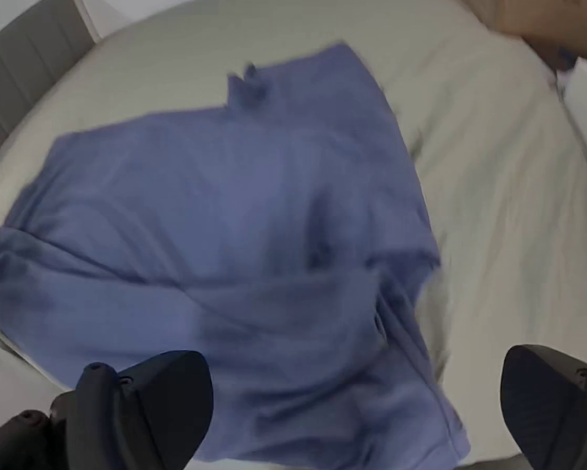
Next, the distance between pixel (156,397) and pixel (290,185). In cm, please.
Roughly 21.0 centimetres
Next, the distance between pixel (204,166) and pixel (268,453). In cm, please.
Roughly 25.9 centimetres
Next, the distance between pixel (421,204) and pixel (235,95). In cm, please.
Roughly 28.1 centimetres
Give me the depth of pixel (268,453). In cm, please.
Roughly 15.8 centimetres
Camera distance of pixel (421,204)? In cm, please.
Roughly 22.2 centimetres
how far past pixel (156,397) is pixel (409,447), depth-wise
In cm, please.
Roughly 6.6 centimetres
